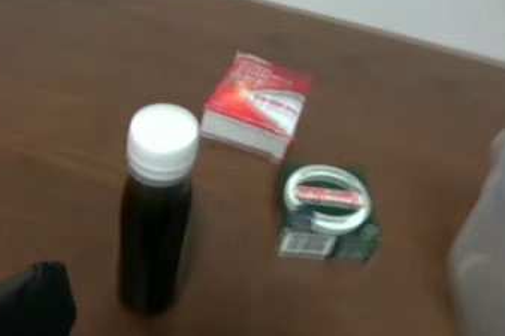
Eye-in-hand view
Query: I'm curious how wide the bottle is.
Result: 31 mm
